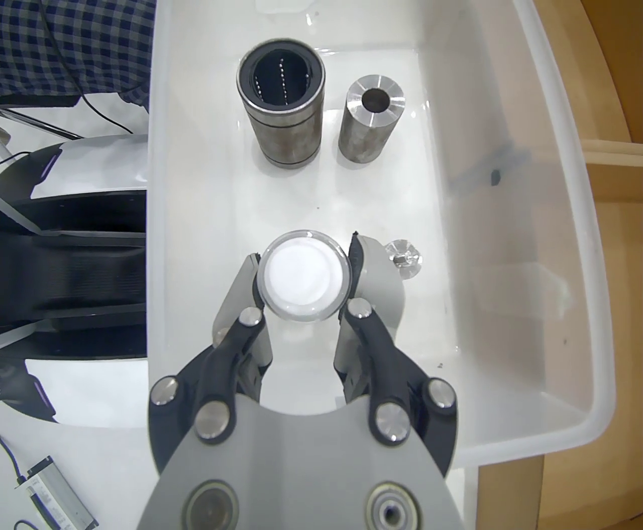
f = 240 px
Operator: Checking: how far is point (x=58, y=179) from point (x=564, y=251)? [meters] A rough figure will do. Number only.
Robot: 0.71
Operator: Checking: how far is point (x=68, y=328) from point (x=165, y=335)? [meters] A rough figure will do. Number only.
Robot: 0.62
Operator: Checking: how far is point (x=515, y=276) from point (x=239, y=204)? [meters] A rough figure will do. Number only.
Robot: 0.20
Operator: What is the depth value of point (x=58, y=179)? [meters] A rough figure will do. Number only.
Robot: 0.44
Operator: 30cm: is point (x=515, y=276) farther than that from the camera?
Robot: no
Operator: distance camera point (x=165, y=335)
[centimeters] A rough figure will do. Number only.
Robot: 10
